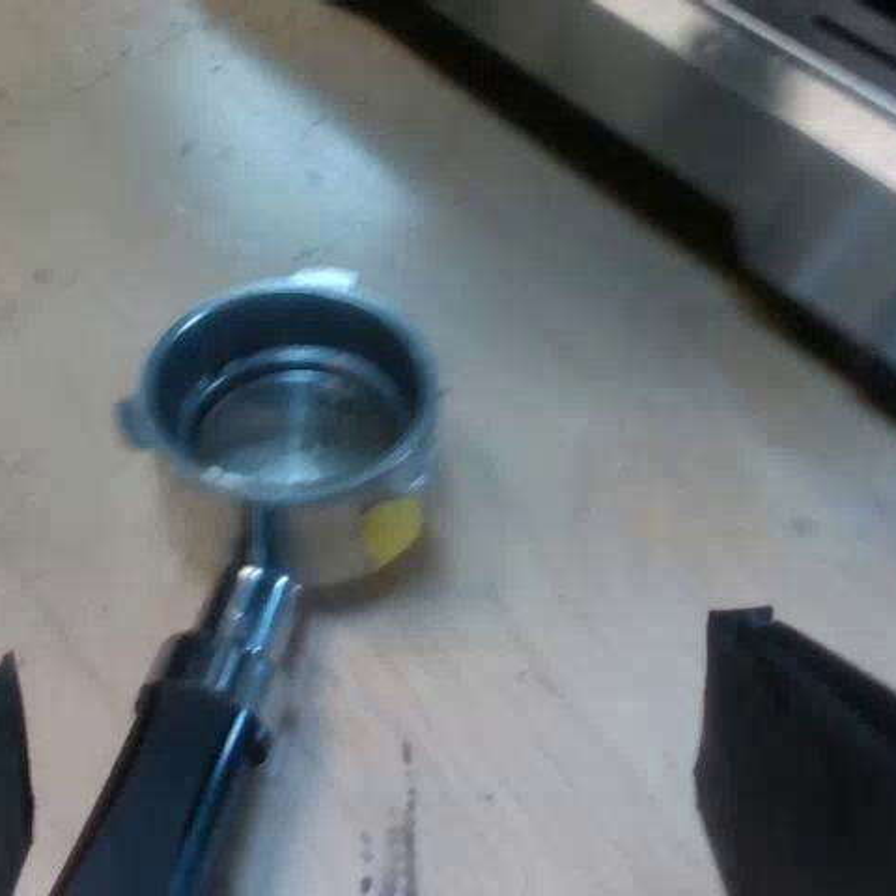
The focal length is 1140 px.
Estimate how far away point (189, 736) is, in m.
0.197
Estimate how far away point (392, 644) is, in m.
0.233
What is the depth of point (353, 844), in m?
0.210
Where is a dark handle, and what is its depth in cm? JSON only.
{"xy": [159, 820], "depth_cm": 18.8}
